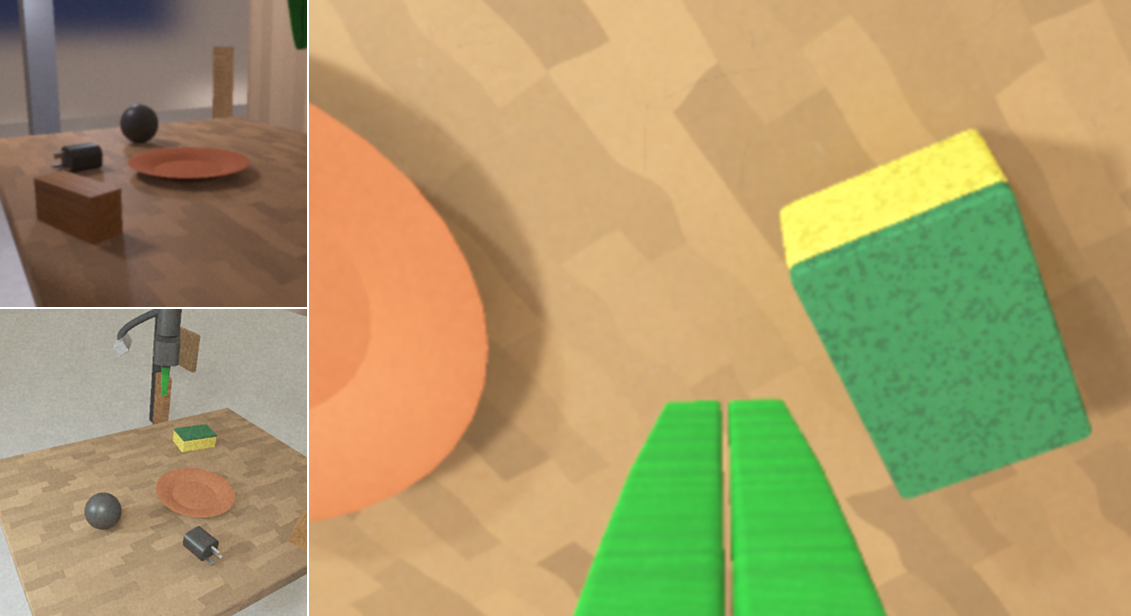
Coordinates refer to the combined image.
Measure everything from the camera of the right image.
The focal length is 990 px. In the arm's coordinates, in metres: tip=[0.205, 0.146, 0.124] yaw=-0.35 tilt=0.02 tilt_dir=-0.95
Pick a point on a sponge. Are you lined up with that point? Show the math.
Sponge: pixel (937, 314)
Going straight down, the gripper lands at: (706, 17)
Error right in the picture ≈ 0.058 m
Error up in the picture ≈ -0.068 m
Picture right, in the arm's axes = (cos(yaw), sin(yaw)) = (cos(-0.35), sin(-0.35)) = (0.939, -0.343)
Picture up, in the arm's axes = (-sin(yaw), cos(yaw)) = (0.343, 0.939)
Move = error right * picture right + error up * picture up = 0.058 * (0.939, -0.343) + (-0.068) * (0.343, 0.939) = (0.031, -0.084) m
Goal = tip + move = (0.205, 0.146) + (0.031, -0.084) = (0.236, 0.062) m
Length of the move = sqrt(0.031^2 + (-0.084)^2) = 0.090 m
Lined up (within 0.02 m)? 0.090 >= 0.02, so no
